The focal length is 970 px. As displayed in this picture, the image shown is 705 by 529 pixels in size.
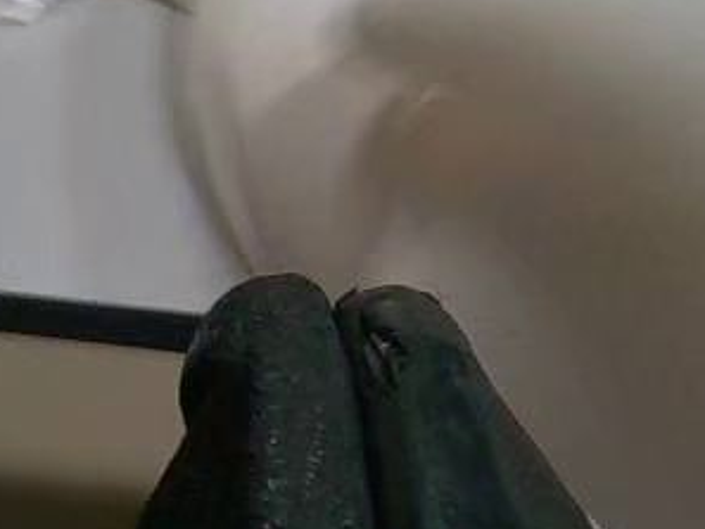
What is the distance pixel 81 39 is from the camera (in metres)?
0.427

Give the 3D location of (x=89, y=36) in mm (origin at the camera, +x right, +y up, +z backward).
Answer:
(-121, 104, -430)

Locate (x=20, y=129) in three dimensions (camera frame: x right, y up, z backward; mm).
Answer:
(-125, 51, -351)

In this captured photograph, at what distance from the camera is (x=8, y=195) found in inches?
12.35

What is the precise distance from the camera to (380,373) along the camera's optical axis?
0.073 metres

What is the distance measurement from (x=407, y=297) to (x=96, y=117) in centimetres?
30.5

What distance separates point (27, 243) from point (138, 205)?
0.040 m

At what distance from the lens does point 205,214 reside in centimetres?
31.3

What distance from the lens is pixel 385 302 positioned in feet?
0.268

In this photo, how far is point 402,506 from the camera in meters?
0.063

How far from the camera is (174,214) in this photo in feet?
1.022

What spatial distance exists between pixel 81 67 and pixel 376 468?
14.54 inches

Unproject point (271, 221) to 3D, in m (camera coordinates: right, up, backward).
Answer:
(-0.023, 0.012, -0.273)

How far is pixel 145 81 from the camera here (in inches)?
15.52

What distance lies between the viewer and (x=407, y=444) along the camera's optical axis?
67 millimetres
